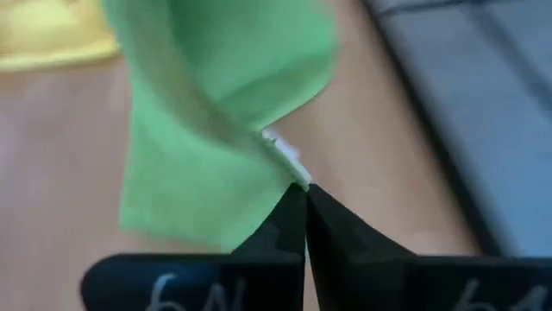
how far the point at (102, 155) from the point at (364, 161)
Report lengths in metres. 0.272
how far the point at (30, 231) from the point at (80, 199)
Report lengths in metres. 0.048
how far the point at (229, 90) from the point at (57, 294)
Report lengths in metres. 0.242
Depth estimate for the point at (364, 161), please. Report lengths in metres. 0.284
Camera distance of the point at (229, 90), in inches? 12.2
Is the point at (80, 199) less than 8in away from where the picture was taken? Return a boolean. False
